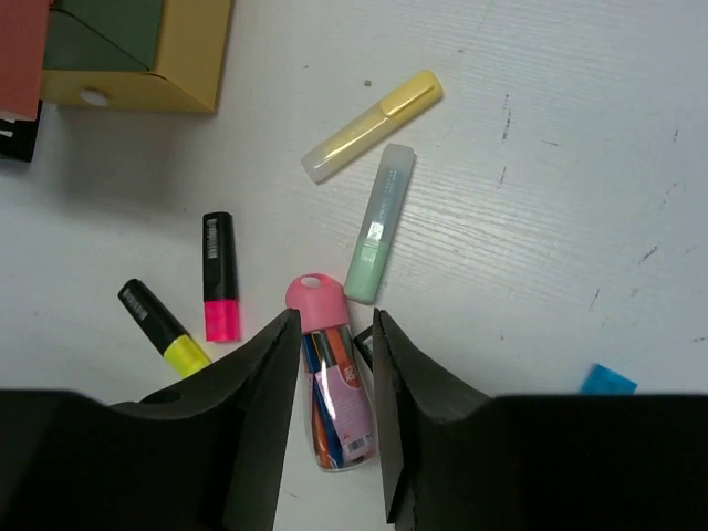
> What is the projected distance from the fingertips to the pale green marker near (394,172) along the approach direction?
Estimated 17.3 cm.
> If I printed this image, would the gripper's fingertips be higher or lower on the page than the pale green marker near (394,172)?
In the image, the gripper's fingertips appear lower than the pale green marker near (394,172).
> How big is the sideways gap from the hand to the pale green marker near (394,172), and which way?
Roughly 3.4 cm right for the pale green marker near (394,172).
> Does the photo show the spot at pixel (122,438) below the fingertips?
Yes.
